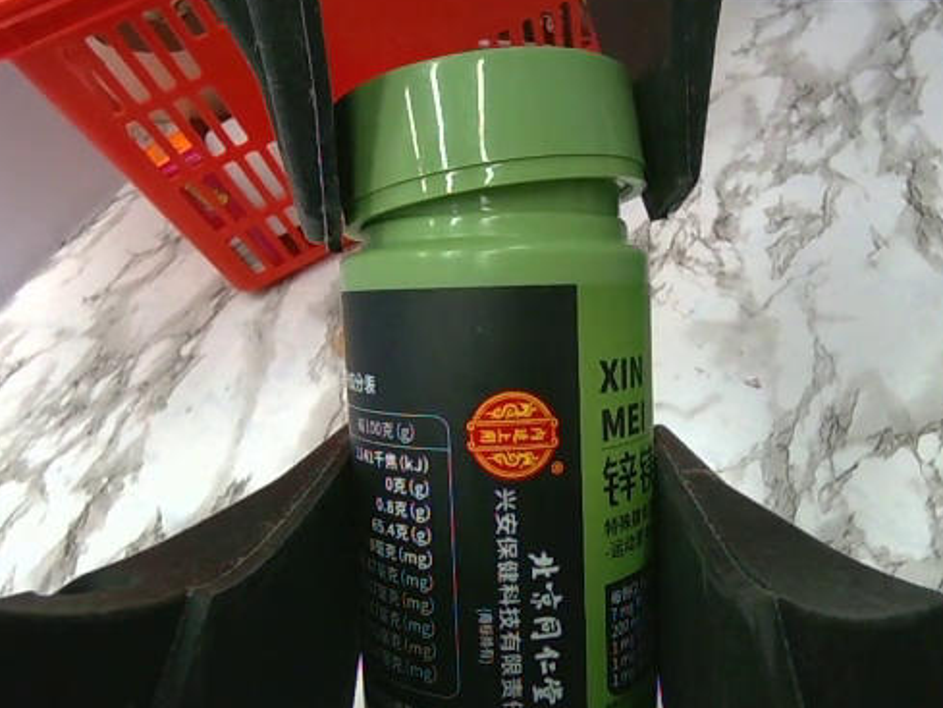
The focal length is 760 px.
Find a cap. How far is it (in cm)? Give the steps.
Pixel: (484, 132)
Opposite edges: (475, 51), (495, 187)
Size in the image = sqrt((495 - 475)^2 + (187 - 51)^2) = 137 px
Actual size ≈ 1.8 cm
Depth = focal length * actual size / size in the image = 760 * 1.8 / 137 = 10.0 cm
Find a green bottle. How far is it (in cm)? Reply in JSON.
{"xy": [496, 460], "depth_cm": 10.1}
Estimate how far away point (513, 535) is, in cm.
10.1
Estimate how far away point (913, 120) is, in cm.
53.0
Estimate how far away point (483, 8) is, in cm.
48.1
